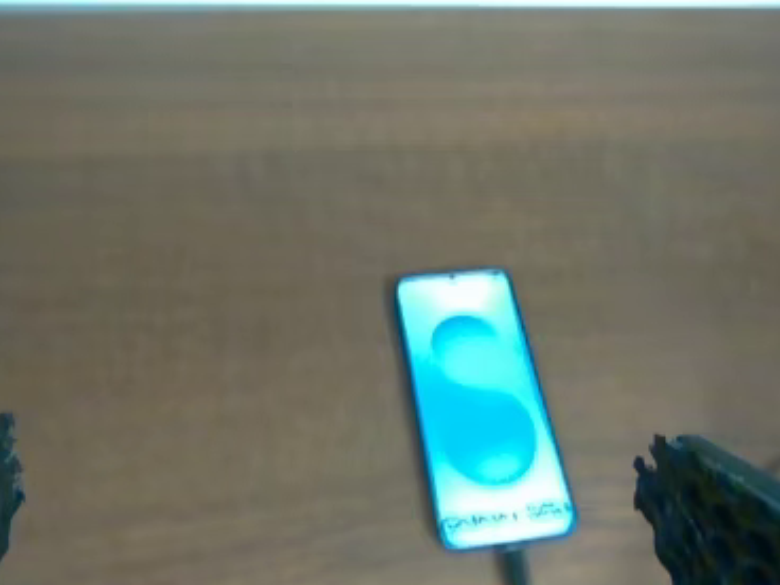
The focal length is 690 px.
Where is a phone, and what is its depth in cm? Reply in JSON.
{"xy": [492, 454], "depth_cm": 38.6}
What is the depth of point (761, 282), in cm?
47.3
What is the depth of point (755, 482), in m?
0.080
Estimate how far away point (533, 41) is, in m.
0.575
